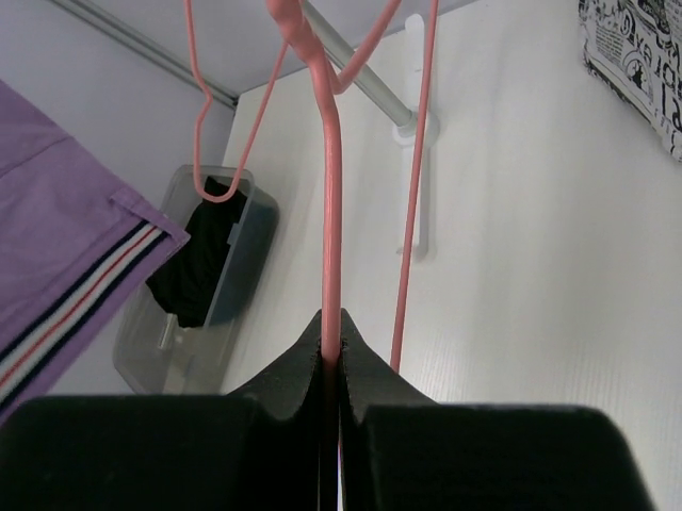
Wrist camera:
Which sits in front relative to the camera, the spot at (421, 358) or the spot at (456, 46)? spot at (421, 358)
Does the spot at (280, 167) sit beyond the 40 centimeters mark from the camera? yep
From the camera, how far is the spot at (388, 349)? In centimetres, please. 51.0
Does the spot at (533, 263) lie beyond 60 centimeters of the camera? nope
The spot at (493, 138): more than 90 centimeters from the lens or not? nope
How far is the spot at (603, 22) from where the picture was taken? In centimetres, please. 35.8
